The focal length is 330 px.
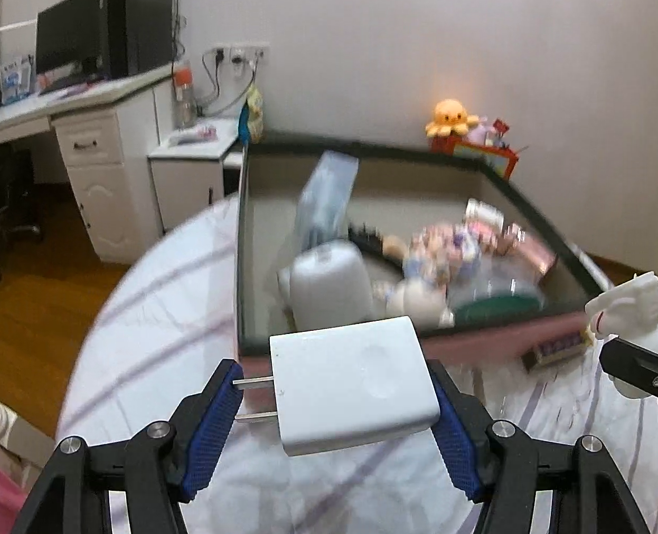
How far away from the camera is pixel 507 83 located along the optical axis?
3.570 ft

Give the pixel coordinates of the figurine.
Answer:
(631, 296)

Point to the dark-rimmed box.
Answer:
(241, 249)

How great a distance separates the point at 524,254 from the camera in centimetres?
24.6

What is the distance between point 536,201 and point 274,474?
1.780 m

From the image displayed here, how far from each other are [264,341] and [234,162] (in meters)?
1.043

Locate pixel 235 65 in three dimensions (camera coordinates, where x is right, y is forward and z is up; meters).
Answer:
(-0.382, 1.116, 0.832)

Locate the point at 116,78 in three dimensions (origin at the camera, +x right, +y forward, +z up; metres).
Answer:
(-0.755, 0.837, 0.685)

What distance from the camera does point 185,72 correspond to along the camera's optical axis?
1042mm

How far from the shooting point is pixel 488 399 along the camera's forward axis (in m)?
0.184

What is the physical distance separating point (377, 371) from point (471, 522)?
12.6 centimetres

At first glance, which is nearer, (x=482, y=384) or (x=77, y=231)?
(x=482, y=384)

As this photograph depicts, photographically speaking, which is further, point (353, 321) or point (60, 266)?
point (60, 266)

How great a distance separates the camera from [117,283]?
3.614ft

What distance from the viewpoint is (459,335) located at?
0.163 meters

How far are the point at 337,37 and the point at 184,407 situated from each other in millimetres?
1352

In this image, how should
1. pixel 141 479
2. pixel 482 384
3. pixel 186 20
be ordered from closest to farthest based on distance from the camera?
1. pixel 141 479
2. pixel 482 384
3. pixel 186 20

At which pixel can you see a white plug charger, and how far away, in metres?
(351, 387), 0.092 metres

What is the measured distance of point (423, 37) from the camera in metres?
1.016

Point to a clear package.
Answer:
[325, 196]

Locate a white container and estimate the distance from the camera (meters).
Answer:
(330, 280), 0.175 meters

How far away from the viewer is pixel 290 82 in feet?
3.871
